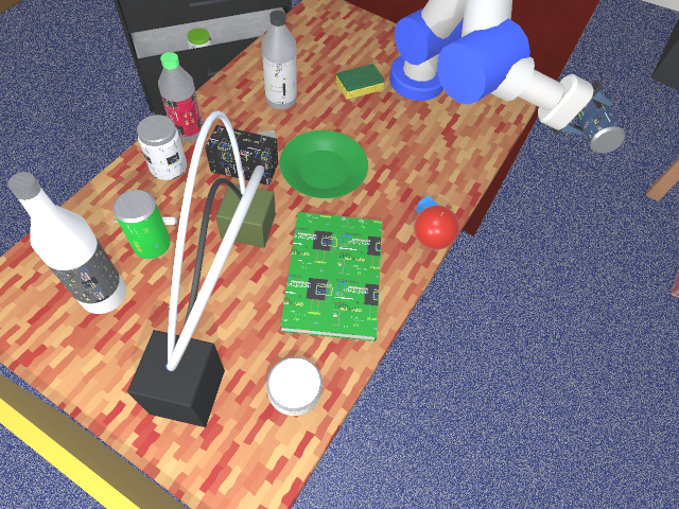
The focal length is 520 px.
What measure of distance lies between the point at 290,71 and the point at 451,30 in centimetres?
33.4

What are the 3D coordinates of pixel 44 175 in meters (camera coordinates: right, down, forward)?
(-1.010, -0.270, 1.765)

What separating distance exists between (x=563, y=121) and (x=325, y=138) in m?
0.455

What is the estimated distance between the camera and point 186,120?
1014 millimetres

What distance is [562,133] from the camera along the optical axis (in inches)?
80.01

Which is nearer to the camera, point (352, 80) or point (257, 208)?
point (257, 208)

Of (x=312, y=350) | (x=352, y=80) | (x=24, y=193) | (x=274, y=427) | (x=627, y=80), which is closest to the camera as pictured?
(x=24, y=193)

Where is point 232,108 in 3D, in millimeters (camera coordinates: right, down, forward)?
(-231, -316, 1119)

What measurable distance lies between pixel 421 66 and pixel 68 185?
50.35 inches

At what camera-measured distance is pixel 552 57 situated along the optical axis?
1.151 meters

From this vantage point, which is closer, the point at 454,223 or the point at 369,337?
the point at 369,337

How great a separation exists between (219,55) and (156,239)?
103.1cm

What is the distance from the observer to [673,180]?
5.869 feet

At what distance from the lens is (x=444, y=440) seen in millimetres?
1401

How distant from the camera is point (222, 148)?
96.4 centimetres

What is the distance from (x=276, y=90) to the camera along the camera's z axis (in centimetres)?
108.3

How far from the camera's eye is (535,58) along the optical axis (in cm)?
117.4
